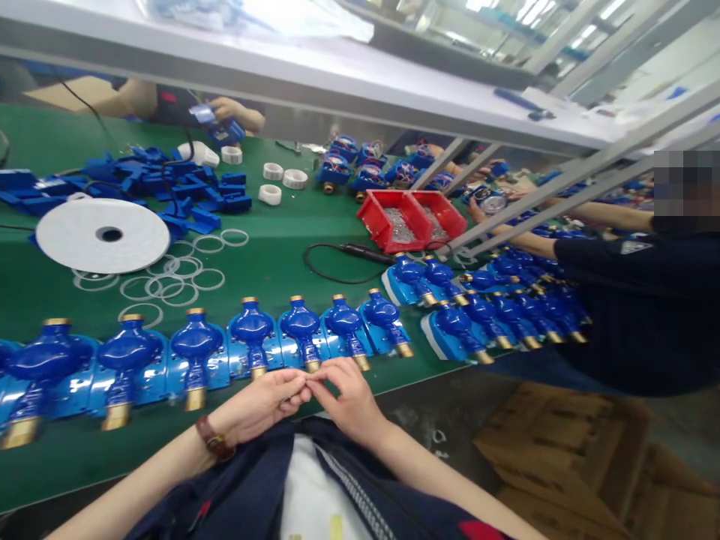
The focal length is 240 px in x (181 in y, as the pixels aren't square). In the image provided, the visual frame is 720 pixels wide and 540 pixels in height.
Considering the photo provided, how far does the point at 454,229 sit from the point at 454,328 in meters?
0.483

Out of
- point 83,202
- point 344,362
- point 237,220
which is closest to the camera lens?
point 344,362

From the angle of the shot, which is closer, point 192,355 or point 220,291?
point 192,355

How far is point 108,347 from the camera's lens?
28.7cm

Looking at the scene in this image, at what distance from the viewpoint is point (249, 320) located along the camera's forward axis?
392 millimetres

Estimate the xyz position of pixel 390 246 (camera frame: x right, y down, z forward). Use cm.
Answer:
(8.7, -9.2, 74.2)

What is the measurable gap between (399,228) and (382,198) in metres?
0.154

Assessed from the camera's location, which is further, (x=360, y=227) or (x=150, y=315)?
(x=360, y=227)

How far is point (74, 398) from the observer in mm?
270

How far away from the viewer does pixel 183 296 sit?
0.454 metres

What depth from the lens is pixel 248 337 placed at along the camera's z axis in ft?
1.274

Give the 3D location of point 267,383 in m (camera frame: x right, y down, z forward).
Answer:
(-0.117, 0.190, 0.283)

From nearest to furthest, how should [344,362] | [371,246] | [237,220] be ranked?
1. [344,362]
2. [237,220]
3. [371,246]

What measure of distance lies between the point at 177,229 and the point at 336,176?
561 millimetres

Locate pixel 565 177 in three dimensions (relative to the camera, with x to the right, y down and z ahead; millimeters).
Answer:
(429, -263, 591)

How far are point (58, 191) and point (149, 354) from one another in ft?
1.695

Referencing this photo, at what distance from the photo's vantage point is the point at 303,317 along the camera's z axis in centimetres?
42.6

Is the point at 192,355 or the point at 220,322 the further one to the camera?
the point at 220,322

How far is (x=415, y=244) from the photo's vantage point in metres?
0.795

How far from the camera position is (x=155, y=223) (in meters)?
0.439

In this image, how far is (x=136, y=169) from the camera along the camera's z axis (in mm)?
517

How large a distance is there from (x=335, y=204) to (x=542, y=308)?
760mm

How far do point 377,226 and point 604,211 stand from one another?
782 mm
